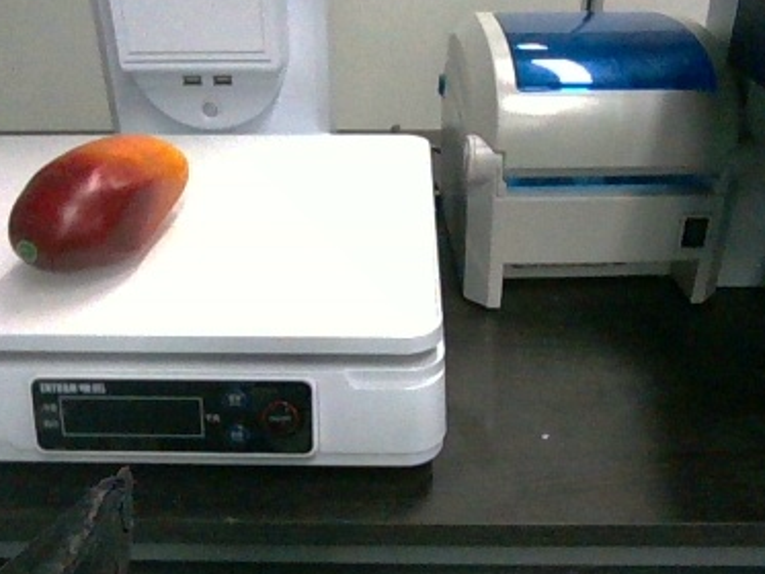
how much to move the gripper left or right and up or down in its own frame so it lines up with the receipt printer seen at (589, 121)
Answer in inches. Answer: right by 4.2 / down by 3.1
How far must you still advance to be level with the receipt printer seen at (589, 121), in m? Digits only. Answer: 0.415
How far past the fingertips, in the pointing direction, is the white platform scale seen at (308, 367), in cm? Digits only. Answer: 23.6
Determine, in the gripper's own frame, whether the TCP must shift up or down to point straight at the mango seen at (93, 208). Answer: down
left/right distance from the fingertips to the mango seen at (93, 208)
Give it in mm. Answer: left by 153
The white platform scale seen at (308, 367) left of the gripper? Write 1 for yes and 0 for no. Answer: 1
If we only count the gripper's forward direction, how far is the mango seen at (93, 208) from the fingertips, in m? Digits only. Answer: 0.288
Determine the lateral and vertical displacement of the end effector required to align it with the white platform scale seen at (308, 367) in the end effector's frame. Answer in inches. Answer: left by 1.9 / down by 5.5
